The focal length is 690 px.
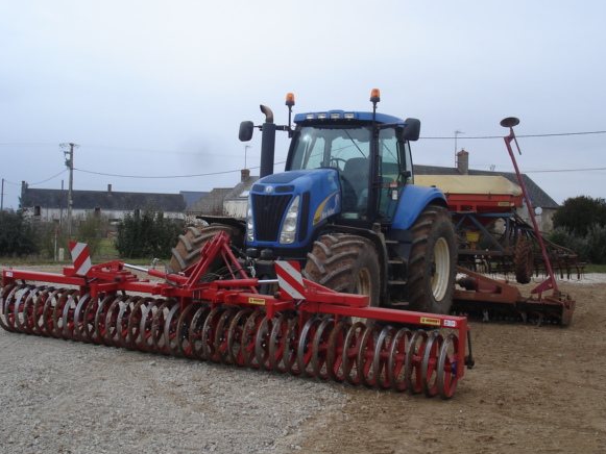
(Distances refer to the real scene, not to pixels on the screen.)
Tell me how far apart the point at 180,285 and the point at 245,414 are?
2.13m

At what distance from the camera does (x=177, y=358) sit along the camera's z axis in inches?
257

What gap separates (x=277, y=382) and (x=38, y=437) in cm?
211

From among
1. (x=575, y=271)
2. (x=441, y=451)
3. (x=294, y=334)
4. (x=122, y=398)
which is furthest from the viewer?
(x=575, y=271)

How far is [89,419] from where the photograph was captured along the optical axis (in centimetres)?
451

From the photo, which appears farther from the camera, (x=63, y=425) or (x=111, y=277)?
(x=111, y=277)

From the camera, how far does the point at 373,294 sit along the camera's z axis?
22.8 feet

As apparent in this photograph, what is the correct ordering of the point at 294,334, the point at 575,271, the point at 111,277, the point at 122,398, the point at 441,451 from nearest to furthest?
the point at 441,451, the point at 122,398, the point at 294,334, the point at 111,277, the point at 575,271

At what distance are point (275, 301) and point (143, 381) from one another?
4.19ft

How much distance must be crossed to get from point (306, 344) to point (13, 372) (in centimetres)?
243

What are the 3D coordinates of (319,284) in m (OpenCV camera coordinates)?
(0.15, 0.52, 6.16)

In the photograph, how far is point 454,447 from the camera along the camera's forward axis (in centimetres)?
422

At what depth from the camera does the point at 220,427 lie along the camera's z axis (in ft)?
14.7

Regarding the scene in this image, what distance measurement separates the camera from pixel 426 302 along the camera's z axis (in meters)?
8.04

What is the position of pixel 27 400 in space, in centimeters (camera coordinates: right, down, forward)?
(-195, 123, 489)

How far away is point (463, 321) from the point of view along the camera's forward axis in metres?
5.45

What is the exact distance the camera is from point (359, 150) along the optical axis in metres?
8.01

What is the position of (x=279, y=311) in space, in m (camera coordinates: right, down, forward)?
(-0.21, 0.75, 6.12)

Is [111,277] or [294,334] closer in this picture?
[294,334]

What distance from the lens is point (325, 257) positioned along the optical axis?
6.42 metres

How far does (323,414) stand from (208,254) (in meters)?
2.38

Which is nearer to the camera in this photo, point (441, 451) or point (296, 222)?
point (441, 451)

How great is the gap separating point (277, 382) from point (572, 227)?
33785 millimetres
